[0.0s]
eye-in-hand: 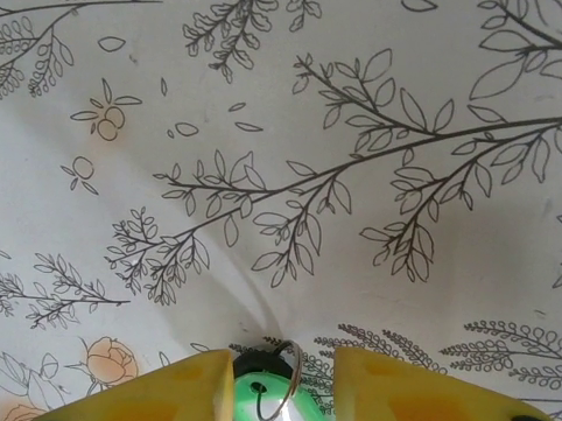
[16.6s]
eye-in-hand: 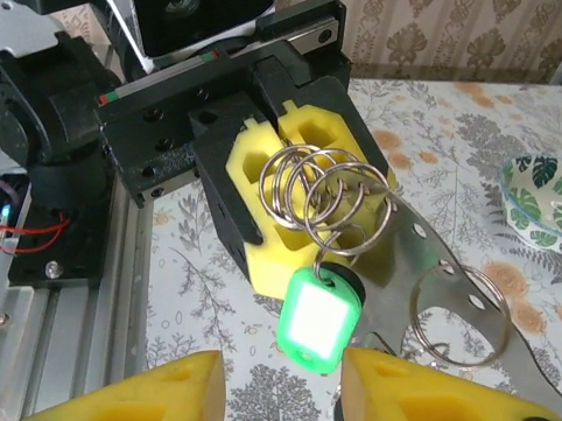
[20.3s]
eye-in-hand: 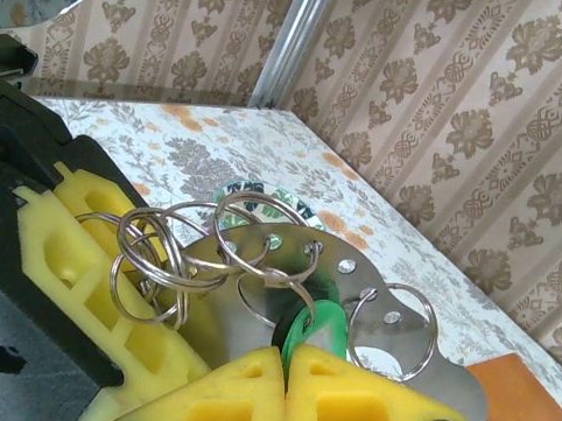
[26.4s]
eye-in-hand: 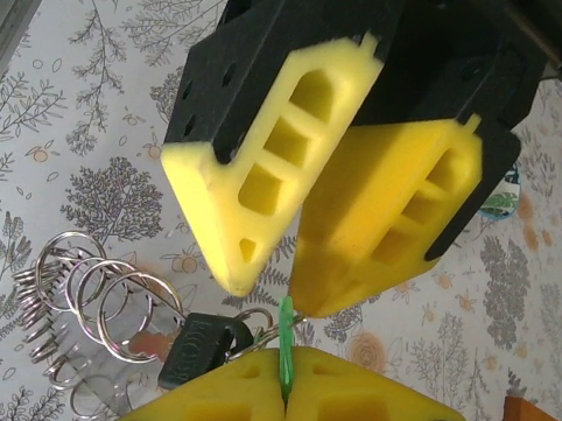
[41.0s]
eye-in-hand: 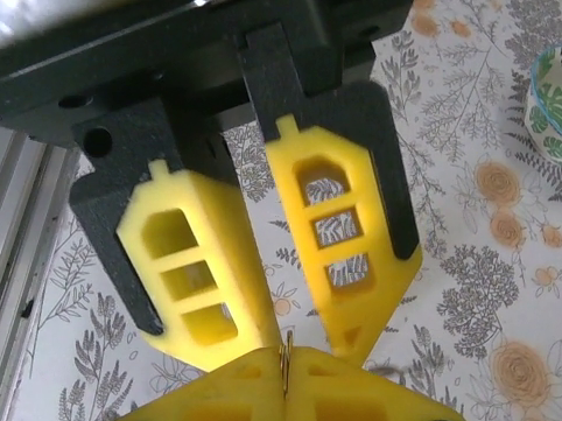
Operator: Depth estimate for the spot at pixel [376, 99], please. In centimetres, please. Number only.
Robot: 9.1
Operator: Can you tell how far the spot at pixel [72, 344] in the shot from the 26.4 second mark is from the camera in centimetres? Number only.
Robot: 25.7
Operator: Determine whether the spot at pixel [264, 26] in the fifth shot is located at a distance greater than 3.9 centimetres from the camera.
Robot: Yes
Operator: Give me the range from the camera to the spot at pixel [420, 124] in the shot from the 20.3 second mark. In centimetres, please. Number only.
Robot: 68.8
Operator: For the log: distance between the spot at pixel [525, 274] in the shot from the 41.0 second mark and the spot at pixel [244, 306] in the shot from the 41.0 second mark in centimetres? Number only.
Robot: 30.3
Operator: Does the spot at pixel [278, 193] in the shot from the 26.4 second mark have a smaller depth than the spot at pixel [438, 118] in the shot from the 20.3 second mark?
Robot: Yes
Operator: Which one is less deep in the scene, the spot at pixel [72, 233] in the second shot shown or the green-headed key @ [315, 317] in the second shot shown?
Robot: green-headed key @ [315, 317] in the second shot shown
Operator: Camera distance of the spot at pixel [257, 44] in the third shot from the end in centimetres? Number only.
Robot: 79.9
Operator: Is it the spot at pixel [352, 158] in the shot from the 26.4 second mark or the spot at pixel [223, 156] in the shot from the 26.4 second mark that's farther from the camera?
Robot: spot at pixel [352, 158] in the shot from the 26.4 second mark
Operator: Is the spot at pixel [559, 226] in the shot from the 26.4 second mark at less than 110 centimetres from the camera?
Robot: Yes
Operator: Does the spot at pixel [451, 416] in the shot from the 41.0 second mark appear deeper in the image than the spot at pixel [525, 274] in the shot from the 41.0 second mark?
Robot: No
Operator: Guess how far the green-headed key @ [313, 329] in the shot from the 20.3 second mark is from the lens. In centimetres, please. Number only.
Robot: 10.2
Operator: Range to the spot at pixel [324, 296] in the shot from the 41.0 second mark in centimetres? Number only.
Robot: 10.2
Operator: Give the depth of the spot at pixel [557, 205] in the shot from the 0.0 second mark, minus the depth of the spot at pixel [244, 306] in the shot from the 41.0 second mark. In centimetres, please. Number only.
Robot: -2.5
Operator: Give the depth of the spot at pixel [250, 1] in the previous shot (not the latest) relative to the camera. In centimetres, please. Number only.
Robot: 12.0
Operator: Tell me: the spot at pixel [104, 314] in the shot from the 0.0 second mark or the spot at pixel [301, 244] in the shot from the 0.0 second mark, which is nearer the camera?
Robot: spot at pixel [301, 244] in the shot from the 0.0 second mark
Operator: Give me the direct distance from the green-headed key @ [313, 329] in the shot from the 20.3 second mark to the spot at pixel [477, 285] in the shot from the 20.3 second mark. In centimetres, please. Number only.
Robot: 61.9
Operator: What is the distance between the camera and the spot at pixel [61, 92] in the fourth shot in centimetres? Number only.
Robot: 28.9
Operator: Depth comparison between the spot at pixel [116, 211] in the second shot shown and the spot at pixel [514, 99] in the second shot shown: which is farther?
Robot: spot at pixel [514, 99] in the second shot shown
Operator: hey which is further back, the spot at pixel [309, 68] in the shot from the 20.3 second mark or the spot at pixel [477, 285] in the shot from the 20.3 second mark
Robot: spot at pixel [309, 68] in the shot from the 20.3 second mark
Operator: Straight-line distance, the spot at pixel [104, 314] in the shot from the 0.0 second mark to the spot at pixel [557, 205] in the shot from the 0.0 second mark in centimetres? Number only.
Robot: 10.9
